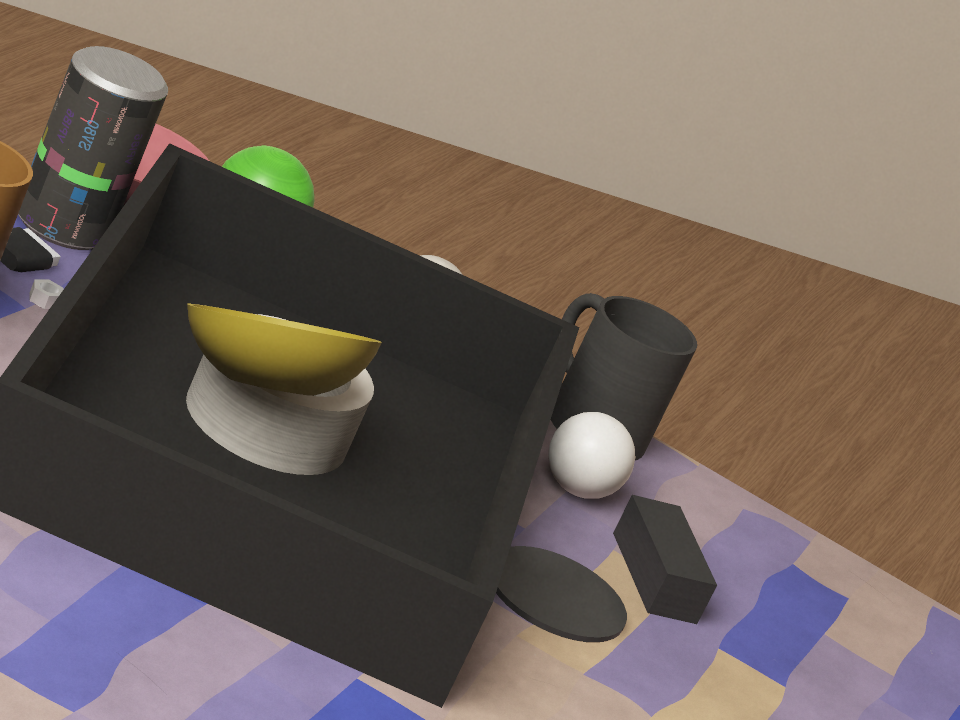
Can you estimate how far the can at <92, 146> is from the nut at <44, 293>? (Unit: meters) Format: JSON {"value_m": 0.11}
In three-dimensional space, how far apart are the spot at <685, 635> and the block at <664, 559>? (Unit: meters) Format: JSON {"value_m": 0.05}
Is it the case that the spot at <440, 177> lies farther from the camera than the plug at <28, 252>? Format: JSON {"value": true}
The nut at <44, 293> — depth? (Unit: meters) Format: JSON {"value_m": 2.00}
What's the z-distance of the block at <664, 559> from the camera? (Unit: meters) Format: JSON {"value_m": 1.98}
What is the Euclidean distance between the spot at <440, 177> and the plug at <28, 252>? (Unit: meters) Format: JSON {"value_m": 2.79}
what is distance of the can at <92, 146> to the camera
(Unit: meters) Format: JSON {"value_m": 2.06}
